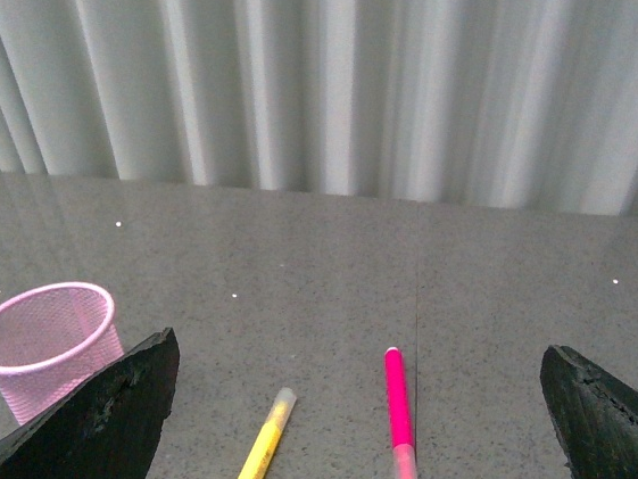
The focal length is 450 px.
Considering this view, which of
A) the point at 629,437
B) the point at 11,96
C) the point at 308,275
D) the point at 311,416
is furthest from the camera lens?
the point at 11,96

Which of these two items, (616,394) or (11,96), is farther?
(11,96)

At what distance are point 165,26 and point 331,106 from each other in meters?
0.26

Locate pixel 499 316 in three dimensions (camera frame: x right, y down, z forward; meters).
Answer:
(0.181, 0.078, 0.448)

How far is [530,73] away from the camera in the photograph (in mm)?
578

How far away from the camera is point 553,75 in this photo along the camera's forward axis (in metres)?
0.57

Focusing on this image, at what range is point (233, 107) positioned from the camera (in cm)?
70.4

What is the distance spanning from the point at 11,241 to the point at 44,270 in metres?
0.10

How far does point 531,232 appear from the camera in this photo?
598 millimetres

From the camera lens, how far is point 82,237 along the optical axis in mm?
595

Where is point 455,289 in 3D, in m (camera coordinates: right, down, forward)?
(0.148, 0.054, 0.488)

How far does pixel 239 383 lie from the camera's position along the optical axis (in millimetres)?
377

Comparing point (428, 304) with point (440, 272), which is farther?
point (440, 272)

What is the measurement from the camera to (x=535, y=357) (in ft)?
1.31

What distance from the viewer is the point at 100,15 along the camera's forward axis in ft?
2.06

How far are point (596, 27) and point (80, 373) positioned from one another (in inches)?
25.76

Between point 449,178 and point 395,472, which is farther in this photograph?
point 449,178

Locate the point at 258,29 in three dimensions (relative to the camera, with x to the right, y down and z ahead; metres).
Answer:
(-0.080, -0.280, 0.610)

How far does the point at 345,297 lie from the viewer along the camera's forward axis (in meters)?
0.48

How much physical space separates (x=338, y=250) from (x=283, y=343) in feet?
0.57

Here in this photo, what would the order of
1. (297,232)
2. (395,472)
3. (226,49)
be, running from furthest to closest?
(226,49) → (297,232) → (395,472)

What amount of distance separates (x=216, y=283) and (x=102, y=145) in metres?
0.42

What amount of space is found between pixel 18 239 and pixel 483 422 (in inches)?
23.37
